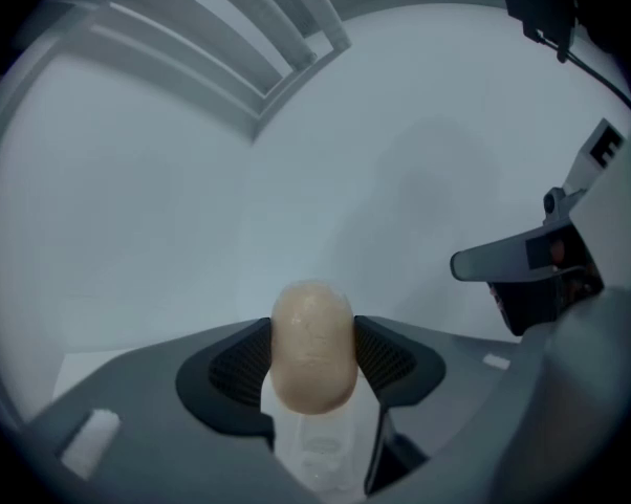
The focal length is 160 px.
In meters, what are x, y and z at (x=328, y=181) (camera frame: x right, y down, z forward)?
(0.039, -0.208, 0.441)

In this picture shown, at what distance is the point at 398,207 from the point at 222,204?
631 mm

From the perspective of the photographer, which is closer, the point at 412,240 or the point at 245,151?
the point at 412,240

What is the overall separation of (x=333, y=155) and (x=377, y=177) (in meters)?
0.166

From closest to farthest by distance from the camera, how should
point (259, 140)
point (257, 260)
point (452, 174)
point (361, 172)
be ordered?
1. point (452, 174)
2. point (361, 172)
3. point (257, 260)
4. point (259, 140)

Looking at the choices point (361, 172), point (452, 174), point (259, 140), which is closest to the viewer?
point (452, 174)

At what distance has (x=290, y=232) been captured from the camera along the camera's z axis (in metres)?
0.497

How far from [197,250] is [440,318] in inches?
28.91

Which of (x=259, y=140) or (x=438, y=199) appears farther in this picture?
(x=259, y=140)

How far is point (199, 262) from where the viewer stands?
1.625ft

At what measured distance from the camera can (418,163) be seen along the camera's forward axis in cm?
31.4

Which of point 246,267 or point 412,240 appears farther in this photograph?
point 246,267

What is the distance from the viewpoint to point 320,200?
1.478 ft

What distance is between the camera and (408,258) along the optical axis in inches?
12.71

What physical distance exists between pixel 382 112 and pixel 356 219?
358 millimetres

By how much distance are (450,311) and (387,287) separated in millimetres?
150

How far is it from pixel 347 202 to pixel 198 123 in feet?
2.226

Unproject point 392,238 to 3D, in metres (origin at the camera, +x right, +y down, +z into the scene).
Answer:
(0.178, -0.030, 0.343)

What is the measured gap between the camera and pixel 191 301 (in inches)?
18.00

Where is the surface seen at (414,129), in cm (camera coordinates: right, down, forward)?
(26.9, -33.0, 31.5)

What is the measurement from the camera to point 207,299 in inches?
20.06

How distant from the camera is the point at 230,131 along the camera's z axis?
0.572m

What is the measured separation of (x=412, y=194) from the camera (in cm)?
32.3
